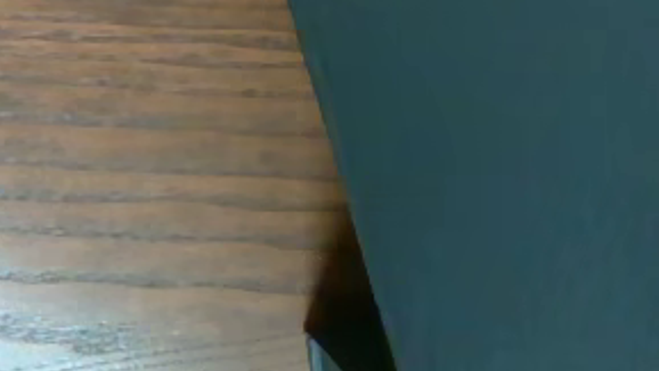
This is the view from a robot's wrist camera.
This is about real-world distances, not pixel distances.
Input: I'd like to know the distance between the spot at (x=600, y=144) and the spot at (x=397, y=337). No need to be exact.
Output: 3 inches.
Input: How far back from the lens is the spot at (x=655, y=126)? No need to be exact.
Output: 8 inches.
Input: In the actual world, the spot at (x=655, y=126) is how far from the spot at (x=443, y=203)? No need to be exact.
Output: 3 inches.
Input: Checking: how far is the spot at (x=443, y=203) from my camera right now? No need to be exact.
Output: 7 inches.
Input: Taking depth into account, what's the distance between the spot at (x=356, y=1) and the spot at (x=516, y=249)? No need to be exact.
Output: 3 inches.
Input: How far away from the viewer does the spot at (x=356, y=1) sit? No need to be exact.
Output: 7 inches.
